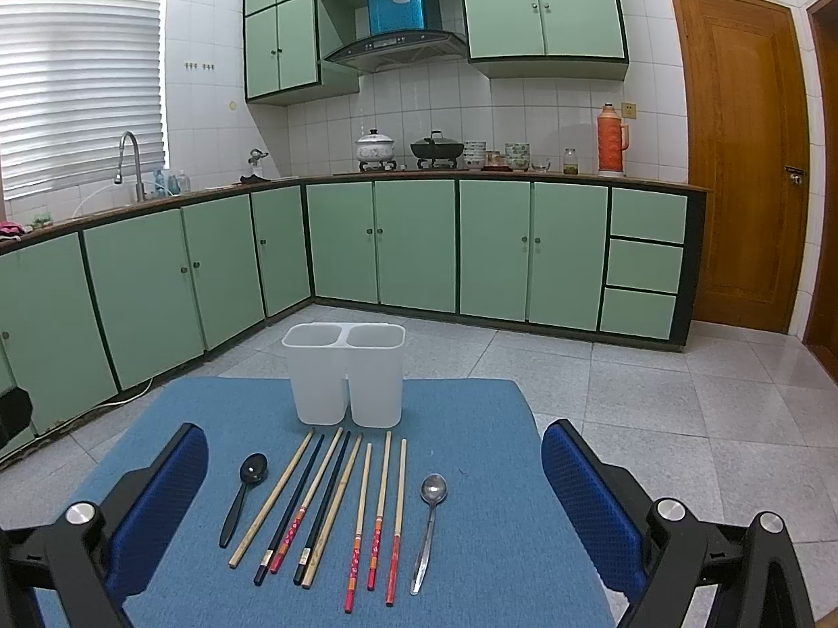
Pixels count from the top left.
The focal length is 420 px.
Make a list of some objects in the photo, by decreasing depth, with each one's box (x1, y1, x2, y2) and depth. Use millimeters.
1. wooden door: [374, 179, 457, 312], 2078 mm
2. range hood: [326, 29, 469, 73], 1897 mm
3. wooden door: [182, 196, 265, 349], 1846 mm
4. orange thermos: [597, 103, 629, 176], 1523 mm
5. black spoon: [219, 453, 268, 548], 424 mm
6. silver metal spoon: [410, 474, 448, 596], 400 mm

